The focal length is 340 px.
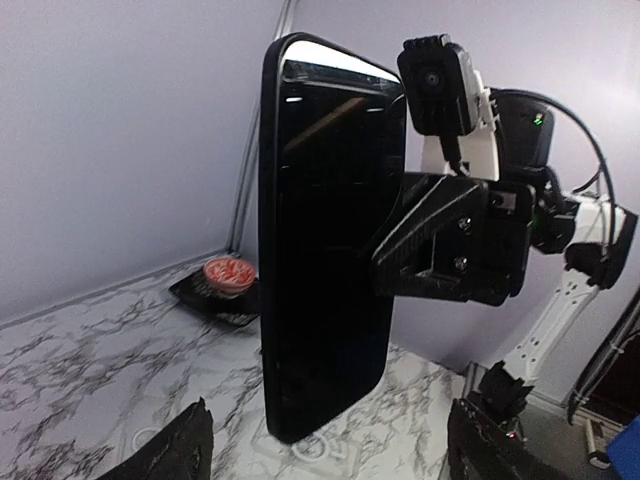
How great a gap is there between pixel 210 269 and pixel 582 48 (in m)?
0.918

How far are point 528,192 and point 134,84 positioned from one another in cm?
65.4

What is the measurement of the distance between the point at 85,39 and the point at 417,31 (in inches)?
26.02

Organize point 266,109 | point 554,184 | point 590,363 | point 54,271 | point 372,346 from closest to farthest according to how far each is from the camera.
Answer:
point 266,109 < point 372,346 < point 554,184 < point 54,271 < point 590,363

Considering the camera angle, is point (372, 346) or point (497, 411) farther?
point (497, 411)

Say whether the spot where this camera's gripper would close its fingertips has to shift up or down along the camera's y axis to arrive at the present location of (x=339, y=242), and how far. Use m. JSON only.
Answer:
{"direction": "up", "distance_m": 0.055}

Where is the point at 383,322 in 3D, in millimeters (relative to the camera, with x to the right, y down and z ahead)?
(25, 33, 145)

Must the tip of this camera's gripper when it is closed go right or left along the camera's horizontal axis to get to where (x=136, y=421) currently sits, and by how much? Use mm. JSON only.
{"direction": "left", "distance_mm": 265}

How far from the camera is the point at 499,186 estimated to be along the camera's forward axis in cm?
16.9

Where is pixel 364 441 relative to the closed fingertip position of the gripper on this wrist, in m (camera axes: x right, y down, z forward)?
(0.058, 0.248, 0.369)

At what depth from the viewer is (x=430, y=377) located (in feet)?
2.107

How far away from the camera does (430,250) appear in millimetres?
171

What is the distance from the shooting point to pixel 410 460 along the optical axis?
1.438 ft

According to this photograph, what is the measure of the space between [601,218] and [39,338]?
87.3cm

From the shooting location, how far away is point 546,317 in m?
0.440

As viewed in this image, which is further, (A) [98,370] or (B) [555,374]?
(B) [555,374]

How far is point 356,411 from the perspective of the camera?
51.7 cm

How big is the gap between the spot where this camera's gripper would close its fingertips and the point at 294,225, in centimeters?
6.1

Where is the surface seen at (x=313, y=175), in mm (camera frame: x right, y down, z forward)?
(-4, -22, 103)

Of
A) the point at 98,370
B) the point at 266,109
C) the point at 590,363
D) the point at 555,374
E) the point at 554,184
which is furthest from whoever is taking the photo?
the point at 555,374

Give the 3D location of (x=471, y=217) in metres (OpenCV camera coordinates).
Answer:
(0.073, -0.015, 0.160)

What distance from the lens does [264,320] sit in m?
0.105

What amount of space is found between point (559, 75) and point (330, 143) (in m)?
0.685

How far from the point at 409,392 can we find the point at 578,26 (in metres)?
0.815

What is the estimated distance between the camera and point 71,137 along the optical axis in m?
0.451

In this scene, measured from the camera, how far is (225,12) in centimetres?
60.6
